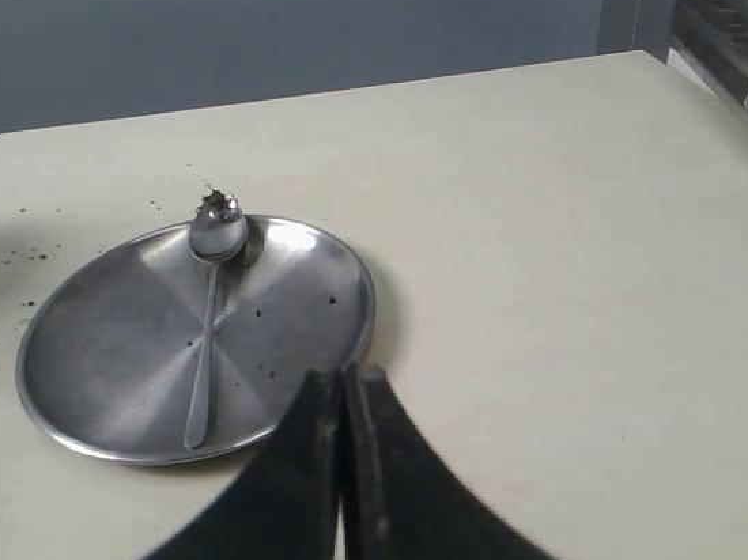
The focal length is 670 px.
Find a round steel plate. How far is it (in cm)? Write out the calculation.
Position in the image: (109, 350)
Opposite edges: (22, 398), (371, 282)
Span in pixels = sqrt((371 - 22)^2 + (398 - 282)^2) = 368 px
Real span ≈ 20.2 cm
Distance from the camera = focal length * real span / span in pixels = 670 * 20.2 / 368 = 36.8 cm
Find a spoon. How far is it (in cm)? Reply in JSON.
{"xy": [218, 229], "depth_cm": 44.4}
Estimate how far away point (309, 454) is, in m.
0.085
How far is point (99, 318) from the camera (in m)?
0.417
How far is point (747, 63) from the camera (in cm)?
52.1
